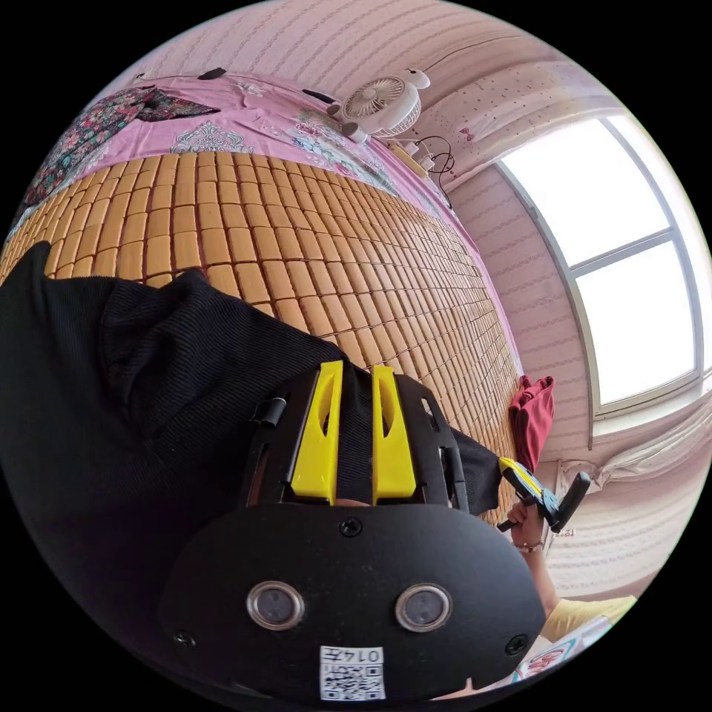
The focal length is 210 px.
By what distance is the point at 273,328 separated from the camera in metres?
0.143

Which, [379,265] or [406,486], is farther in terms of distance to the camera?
[379,265]

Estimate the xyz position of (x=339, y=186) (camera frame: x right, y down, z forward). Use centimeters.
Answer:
(-3.0, -27.7, 25.8)

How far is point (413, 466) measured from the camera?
0.225ft

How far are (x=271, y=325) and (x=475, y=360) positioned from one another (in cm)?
37.3

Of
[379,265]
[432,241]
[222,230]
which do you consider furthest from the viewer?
[432,241]

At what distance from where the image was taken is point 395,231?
0.314m

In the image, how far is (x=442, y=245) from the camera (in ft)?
1.454

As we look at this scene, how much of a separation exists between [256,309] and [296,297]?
4.3 cm

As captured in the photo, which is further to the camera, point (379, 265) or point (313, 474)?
point (379, 265)

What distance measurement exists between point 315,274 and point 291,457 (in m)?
0.173

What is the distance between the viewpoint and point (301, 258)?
0.185 metres

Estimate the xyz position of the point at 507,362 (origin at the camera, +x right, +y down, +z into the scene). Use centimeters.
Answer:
(47.2, -0.3, 56.2)

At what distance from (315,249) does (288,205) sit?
2.79 inches

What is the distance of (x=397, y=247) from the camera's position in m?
0.303

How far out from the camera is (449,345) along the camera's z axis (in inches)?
12.59

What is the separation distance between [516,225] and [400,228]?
1.189m

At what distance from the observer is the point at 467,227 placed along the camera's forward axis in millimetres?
1078

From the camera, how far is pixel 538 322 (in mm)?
979

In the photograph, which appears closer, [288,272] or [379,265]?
[288,272]

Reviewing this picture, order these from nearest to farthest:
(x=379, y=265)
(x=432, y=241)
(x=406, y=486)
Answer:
(x=406, y=486)
(x=379, y=265)
(x=432, y=241)

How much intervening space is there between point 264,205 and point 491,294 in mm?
732

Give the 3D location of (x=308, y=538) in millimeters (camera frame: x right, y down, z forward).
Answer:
(-13, 46, 42)
